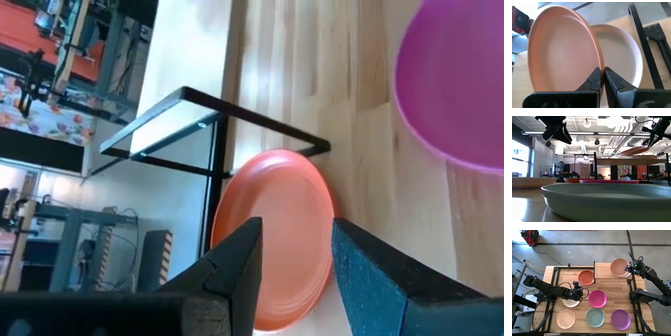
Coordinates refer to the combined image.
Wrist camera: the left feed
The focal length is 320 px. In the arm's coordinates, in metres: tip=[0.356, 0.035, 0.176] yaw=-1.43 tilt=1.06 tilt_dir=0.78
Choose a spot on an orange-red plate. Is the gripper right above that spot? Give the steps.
Orange-red plate: pixel (284, 223)
Spot straight below the gripper: (474, 276)
Gap right in the image ≈ -0.179 m
Gap up in the image ≈ 0.075 m
Image right, in the arm's axes = (cos(yaw), sin(yaw)) = (cos(-1.43), sin(-1.43)) = (0.140, -0.990)
Image up, in the arm's axes = (-sin(yaw), cos(yaw)) = (0.990, 0.140)
Move = gap right × image right + gap up × image up = -0.179 × (0.140, -0.990) + 0.075 × (0.990, 0.140) = (0.049, 0.188) m
Target = tip + move = (0.356, 0.035) + (0.049, 0.188) = (0.405, 0.223) m
Distance to move = √(0.049² + 0.188²) = 0.194 m
Lined up (within 0.02 m)? 0.194 ≥ 0.02, so no
